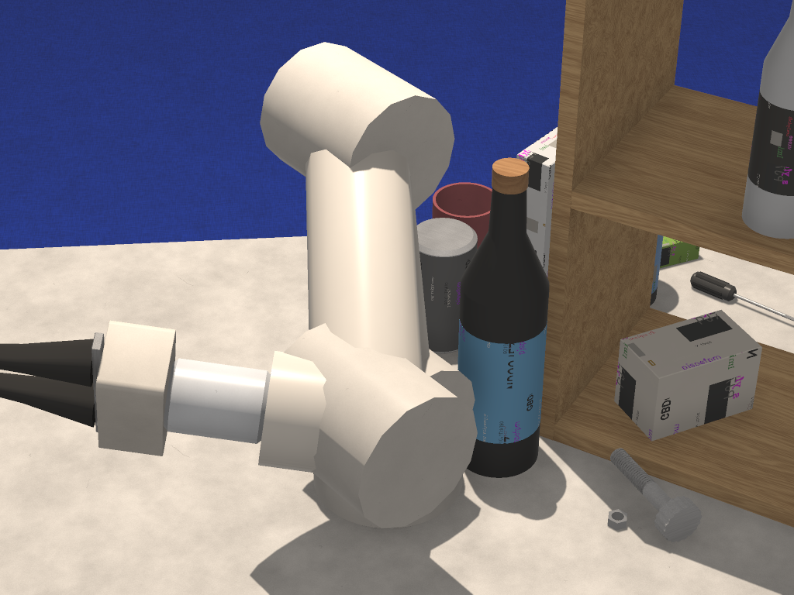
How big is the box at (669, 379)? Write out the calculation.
True size ≈ 13.8 cm
Edge pixels: (615, 396), (761, 352)
Apparent size = √((761 − 615)² + (396 − 352)²) = 152 px
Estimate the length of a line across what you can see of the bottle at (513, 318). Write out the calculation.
True size ≈ 7.5 cm
Edge pixels: (459, 315), (547, 320)
Apparent size = √((547 − 459)² + (320 − 315)²) = 88 px
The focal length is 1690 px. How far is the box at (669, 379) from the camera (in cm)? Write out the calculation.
Depth = focal length × true size ÷ apparent size = 1690 × 13.8 ÷ 152 = 153.4 cm
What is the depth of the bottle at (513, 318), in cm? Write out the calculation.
Depth = focal length × true size ÷ apparent size = 1690 × 7.5 ÷ 88 = 144.0 cm
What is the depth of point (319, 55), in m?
1.279
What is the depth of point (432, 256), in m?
1.599
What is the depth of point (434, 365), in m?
1.404
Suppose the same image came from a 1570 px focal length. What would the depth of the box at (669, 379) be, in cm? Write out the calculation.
Depth = focal length × true size ÷ apparent size = 1570 × 13.8 ÷ 152 = 142.5 cm
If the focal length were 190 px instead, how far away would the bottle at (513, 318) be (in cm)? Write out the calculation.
Depth = focal length × true size ÷ apparent size = 190 × 7.5 ÷ 88 = 16.2 cm
